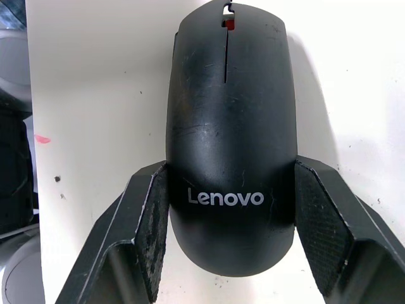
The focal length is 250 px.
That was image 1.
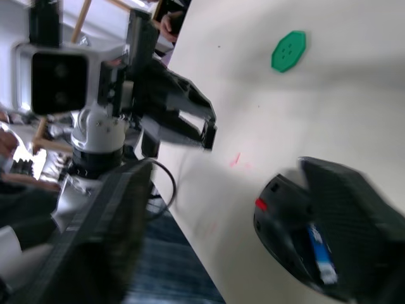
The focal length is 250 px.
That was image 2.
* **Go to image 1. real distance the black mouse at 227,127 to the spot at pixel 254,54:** 0.031 m
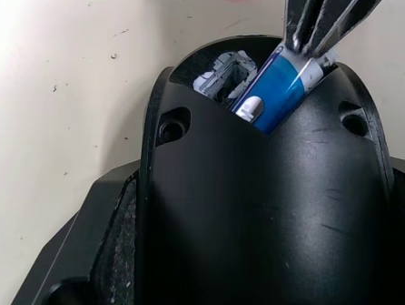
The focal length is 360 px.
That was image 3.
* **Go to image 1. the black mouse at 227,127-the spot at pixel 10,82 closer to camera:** the black mouse at 227,127
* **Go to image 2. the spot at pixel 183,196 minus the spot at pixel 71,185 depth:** 0.084 m
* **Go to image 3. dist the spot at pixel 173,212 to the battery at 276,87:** 0.036 m
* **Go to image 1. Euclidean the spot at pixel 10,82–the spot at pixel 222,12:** 0.298 m
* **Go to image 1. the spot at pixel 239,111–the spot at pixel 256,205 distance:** 0.032 m
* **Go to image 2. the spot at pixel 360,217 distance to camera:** 0.065 m
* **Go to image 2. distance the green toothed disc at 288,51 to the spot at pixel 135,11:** 0.179 m
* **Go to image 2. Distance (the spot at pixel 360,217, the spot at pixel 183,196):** 0.343 m
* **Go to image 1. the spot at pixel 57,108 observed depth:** 0.148 m
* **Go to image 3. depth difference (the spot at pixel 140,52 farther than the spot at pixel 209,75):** 0.043 m
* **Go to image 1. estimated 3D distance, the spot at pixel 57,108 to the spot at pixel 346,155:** 0.168 m
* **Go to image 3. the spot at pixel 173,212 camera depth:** 0.076 m
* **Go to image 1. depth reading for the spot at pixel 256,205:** 0.081 m
